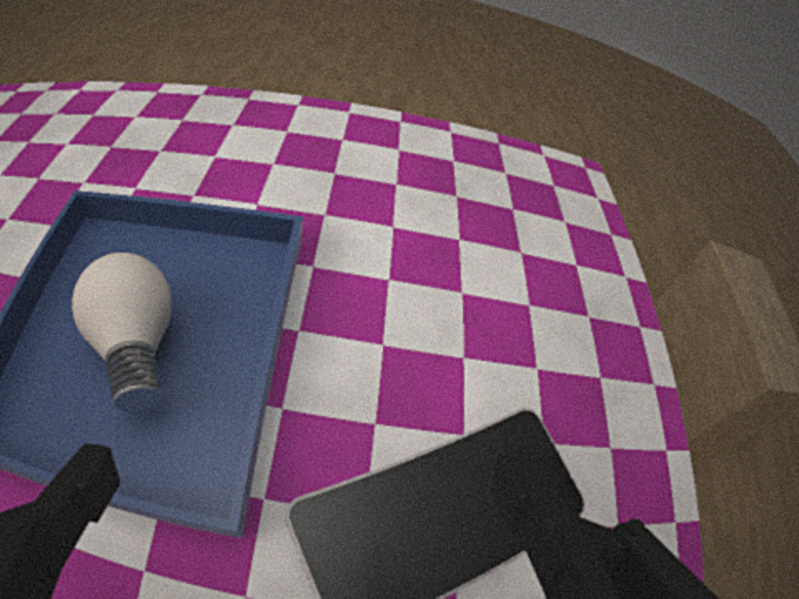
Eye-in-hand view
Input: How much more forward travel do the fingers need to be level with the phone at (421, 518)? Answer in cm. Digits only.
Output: 6.4
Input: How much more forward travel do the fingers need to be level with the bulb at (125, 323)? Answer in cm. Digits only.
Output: 9.5
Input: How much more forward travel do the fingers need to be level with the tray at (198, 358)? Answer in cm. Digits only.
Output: 13.0
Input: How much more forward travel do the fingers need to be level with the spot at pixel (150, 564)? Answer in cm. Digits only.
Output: 3.8
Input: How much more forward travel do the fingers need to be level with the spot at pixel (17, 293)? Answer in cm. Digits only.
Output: 12.6
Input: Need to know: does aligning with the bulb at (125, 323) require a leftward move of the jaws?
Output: yes
